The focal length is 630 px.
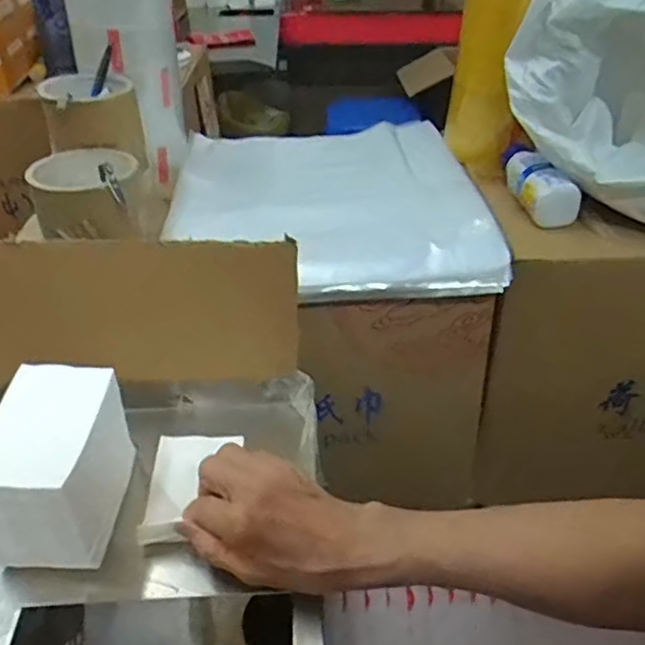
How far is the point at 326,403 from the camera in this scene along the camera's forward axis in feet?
2.273

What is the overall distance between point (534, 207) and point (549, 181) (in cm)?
3.4

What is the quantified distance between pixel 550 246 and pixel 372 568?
1.214 ft

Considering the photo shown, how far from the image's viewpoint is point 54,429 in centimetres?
39.9

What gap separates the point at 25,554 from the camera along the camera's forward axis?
40.9 cm

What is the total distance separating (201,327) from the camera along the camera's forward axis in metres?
0.501

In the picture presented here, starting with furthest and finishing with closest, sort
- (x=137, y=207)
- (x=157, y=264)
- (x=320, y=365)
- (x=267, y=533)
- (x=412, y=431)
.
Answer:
(x=412, y=431), (x=320, y=365), (x=137, y=207), (x=157, y=264), (x=267, y=533)

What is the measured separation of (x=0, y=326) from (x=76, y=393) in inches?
4.35

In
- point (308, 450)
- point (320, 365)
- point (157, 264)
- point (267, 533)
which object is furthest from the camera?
point (320, 365)

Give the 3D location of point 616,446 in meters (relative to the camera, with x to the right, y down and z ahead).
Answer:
(0.348, 0.147, 0.745)

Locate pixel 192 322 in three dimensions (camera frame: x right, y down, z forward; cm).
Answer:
(-10.3, 0.0, 49.7)

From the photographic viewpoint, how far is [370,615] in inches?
17.91

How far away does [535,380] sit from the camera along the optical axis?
71.0cm

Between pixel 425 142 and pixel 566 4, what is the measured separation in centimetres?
26.6

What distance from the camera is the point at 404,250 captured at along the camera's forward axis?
62.2 cm

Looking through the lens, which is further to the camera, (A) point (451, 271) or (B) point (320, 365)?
(B) point (320, 365)

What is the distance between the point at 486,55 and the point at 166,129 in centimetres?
40.6

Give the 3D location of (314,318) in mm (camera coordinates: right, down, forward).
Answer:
(-8, -4, 628)

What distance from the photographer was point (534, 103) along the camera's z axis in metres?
0.596

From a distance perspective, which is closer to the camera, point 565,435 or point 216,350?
point 216,350

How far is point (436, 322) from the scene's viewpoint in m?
0.634

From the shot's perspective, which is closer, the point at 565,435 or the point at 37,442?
the point at 37,442

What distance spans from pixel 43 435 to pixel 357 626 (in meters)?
0.256
